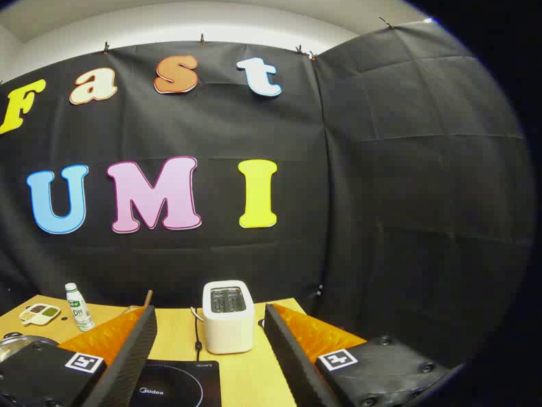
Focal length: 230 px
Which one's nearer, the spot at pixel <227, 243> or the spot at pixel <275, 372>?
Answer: spot at pixel <275, 372>
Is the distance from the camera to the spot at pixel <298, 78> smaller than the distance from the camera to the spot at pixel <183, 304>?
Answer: no
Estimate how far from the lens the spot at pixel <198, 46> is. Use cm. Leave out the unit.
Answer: 91.4
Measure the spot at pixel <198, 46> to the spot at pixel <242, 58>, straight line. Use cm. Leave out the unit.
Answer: 27.3
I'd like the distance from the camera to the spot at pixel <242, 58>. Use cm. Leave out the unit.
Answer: 101.2
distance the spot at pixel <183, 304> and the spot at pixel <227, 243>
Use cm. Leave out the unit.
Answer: 38.6
